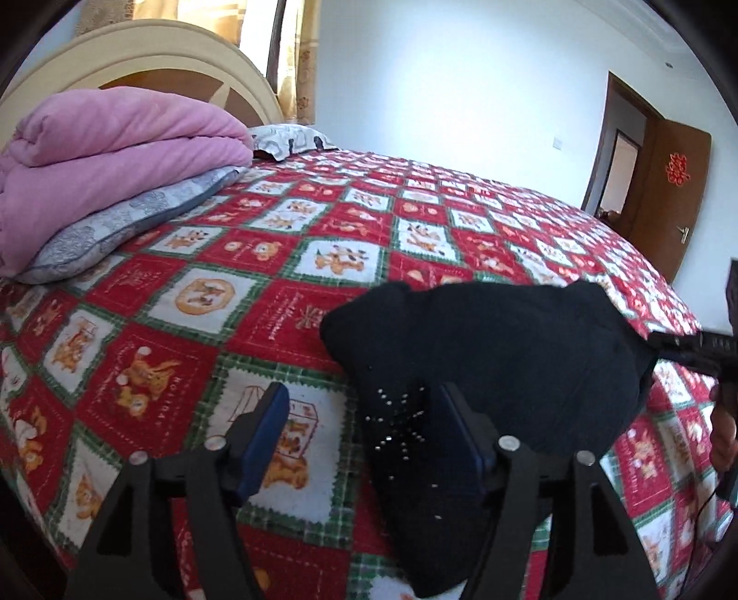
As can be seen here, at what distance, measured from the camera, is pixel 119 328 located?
16.1 cm

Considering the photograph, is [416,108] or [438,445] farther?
[416,108]

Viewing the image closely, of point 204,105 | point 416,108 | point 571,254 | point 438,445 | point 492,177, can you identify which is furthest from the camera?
point 492,177

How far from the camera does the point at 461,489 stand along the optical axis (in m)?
0.095

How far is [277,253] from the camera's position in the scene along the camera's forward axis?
0.268 m

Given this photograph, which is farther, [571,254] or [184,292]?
[571,254]

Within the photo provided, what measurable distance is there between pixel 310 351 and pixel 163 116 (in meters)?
0.413

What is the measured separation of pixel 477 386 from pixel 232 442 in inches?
4.51

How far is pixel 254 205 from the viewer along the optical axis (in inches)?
15.82

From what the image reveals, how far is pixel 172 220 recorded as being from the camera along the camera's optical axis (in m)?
0.331

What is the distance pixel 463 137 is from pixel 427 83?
1.709 feet

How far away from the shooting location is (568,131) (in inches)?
58.83

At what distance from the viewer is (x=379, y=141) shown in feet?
6.215

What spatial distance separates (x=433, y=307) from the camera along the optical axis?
158mm

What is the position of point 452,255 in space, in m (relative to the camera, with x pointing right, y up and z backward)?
(0.112, 0.072, -0.324)

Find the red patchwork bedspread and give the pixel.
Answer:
(258, 286)

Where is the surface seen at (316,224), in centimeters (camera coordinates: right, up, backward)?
(-5.5, 11.4, -34.1)

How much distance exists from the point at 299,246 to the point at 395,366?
198 millimetres
